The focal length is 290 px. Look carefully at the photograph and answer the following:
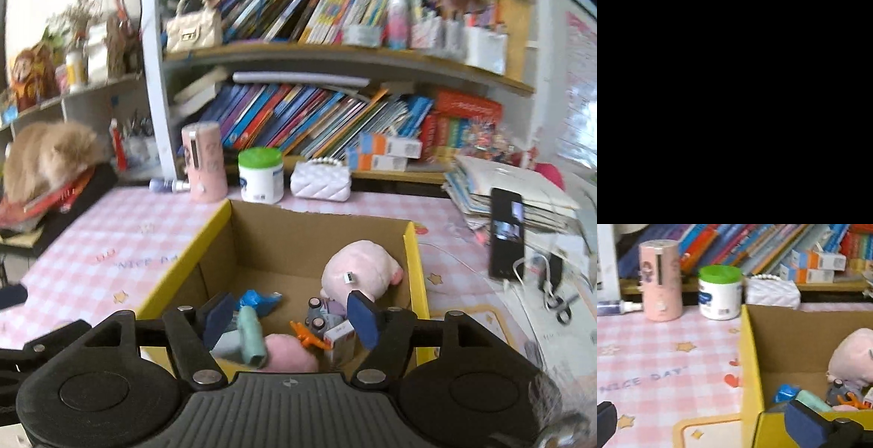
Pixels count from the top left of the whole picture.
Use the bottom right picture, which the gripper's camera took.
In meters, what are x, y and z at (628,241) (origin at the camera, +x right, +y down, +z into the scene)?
(-0.270, -0.245, 0.679)

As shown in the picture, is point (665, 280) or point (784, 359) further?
point (665, 280)

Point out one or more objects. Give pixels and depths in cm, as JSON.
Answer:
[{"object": "green-lidded jar", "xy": [720, 293], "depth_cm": 59.6}, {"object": "white quilted purse", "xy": [772, 293], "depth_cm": 65.4}, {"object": "pink cylinder", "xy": [660, 281], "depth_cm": 56.6}, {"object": "pink checked desk", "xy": [608, 354], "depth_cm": 49.0}]

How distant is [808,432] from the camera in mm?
116

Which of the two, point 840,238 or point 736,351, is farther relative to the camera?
point 840,238

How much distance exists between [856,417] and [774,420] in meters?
0.07

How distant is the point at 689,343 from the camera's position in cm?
53.9

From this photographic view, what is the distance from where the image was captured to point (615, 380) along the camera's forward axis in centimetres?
42.9

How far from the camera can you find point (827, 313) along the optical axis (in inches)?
16.59

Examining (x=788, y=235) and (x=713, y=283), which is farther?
(x=788, y=235)

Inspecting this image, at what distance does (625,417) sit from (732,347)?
0.795ft

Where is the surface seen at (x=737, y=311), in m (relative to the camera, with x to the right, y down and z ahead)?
(0.006, -0.055, 0.636)

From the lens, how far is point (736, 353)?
52.1 cm

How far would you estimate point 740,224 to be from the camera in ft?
2.34

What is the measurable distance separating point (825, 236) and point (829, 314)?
17.86 inches

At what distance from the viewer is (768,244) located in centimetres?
75.4

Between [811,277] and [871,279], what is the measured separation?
0.633ft

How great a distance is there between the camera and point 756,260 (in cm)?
77.0
